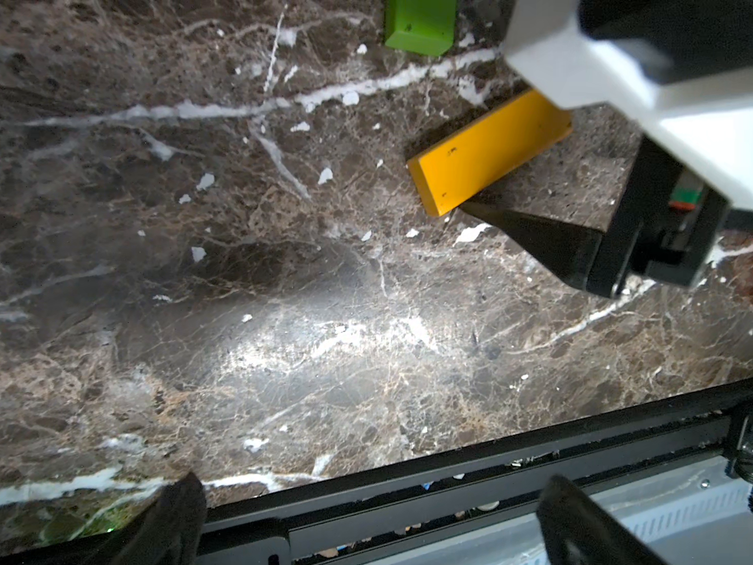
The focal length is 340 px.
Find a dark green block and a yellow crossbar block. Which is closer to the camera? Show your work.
Dark green block: pixel (419, 28), depth ≈ 15.2 cm
Yellow crossbar block: pixel (518, 130), depth ≈ 17.6 cm
Depths: 15.2 < 17.6
Closer to the camera: dark green block
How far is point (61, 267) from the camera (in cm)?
14.5
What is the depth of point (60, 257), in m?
0.144
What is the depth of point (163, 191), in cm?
15.0
